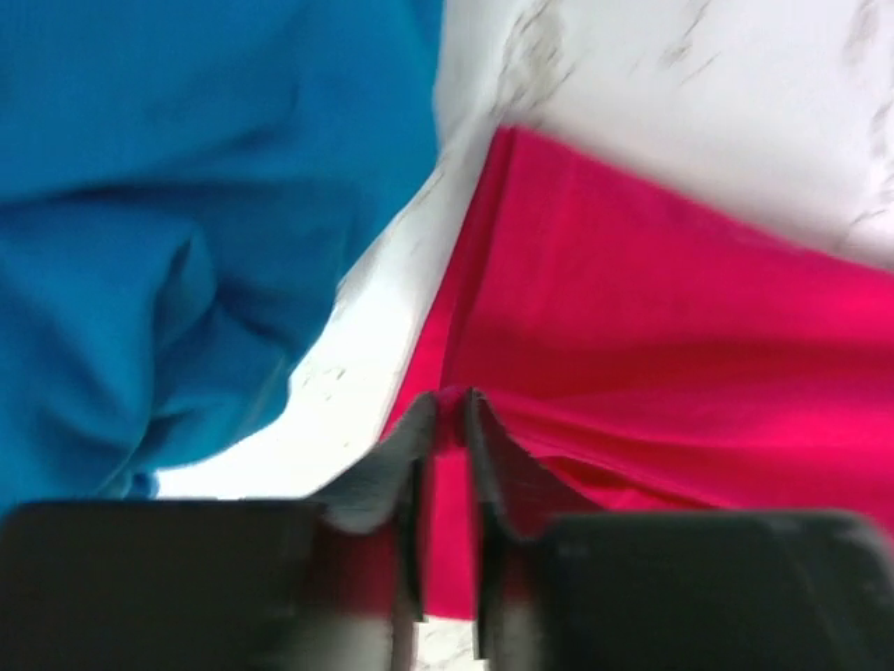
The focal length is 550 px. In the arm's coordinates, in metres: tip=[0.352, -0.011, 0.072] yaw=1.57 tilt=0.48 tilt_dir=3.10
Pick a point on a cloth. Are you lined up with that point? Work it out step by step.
Cloth: pixel (678, 357)
Going straight down, the gripper lands at: (446, 327)
Error right in the picture ≈ 0.088 m
Error up in the picture ≈ -0.012 m
Picture right, in the arm's axes = (cos(yaw), sin(yaw)) = (cos(1.57), sin(1.57)) = (0.001, 1.000)
Picture up, in the arm's axes = (-sin(yaw), cos(yaw)) = (-1.000, 0.001)
Move = error right * picture right + error up * picture up = 0.088 * (0.001, 1.000) + (-0.012) * (-1.000, 0.001) = (0.012, 0.088) m
New position = tip + move = (0.352, -0.011) + (0.012, 0.088) = (0.364, 0.077) m
Length of the move = sqrt(0.012^2 + 0.088^2) = 0.089 m
Lined up (within 0.02 m)? 0.089 >= 0.02, so no
